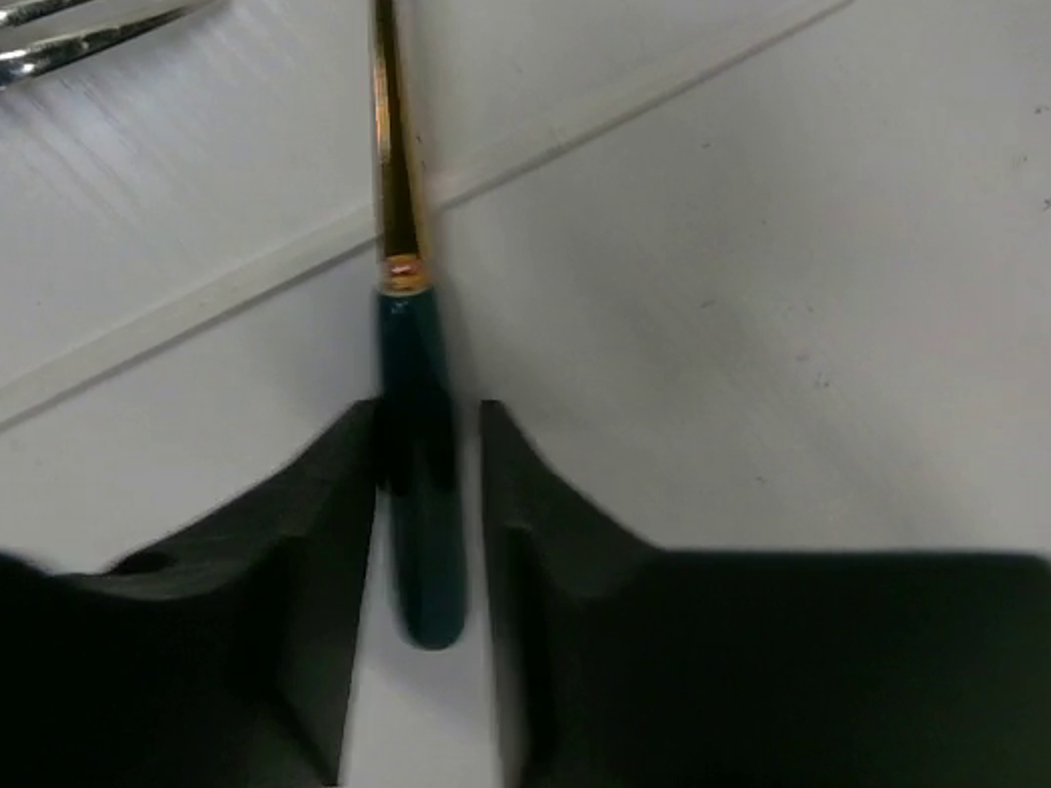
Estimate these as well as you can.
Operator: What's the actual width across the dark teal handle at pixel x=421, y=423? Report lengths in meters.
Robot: 0.013
